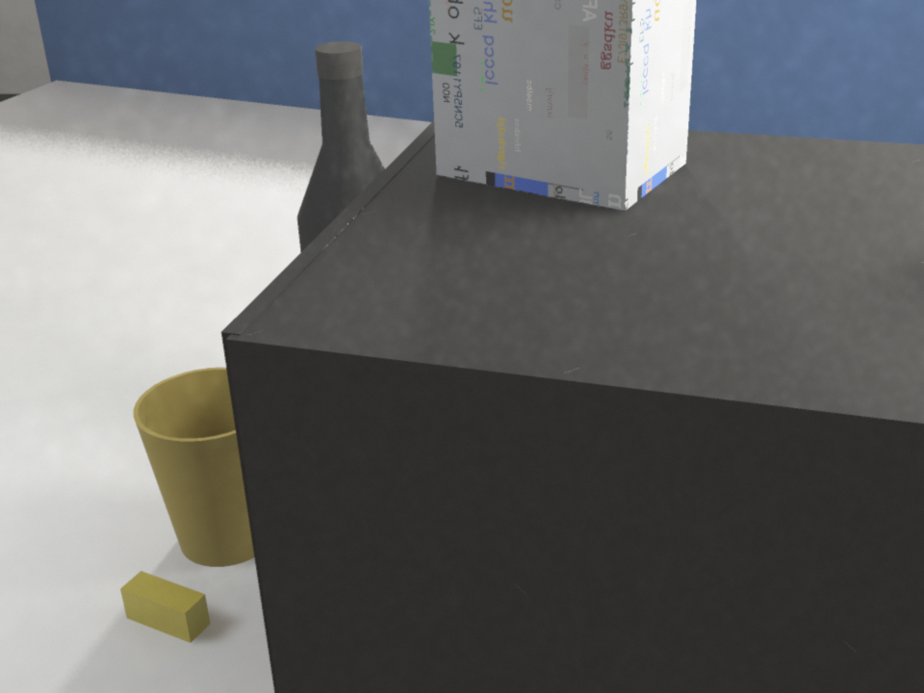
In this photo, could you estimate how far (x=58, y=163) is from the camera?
58.40 inches

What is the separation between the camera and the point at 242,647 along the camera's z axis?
70.1cm

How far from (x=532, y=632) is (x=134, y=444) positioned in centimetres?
55.7

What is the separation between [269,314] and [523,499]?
0.110m

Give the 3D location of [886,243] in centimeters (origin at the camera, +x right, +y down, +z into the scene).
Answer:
(16.3, -4.0, 44.9)

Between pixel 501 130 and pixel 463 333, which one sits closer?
pixel 463 333

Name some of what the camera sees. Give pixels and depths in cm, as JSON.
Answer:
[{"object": "block", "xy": [166, 606], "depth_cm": 70.1}]

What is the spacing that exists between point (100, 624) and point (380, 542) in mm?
373

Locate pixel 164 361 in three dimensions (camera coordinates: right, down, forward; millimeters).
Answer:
(-259, 13, 1016)

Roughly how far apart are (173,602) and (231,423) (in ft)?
0.451

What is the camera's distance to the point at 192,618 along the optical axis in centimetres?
70.3

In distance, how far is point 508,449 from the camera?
385 mm

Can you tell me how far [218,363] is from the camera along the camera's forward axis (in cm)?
101.0

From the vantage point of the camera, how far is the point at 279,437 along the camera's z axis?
1.350 feet

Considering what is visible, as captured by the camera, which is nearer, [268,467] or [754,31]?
[268,467]

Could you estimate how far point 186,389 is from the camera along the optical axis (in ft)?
2.559

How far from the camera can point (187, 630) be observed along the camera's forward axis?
2.302 feet

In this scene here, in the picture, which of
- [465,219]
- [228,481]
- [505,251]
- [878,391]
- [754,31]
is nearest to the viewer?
[878,391]
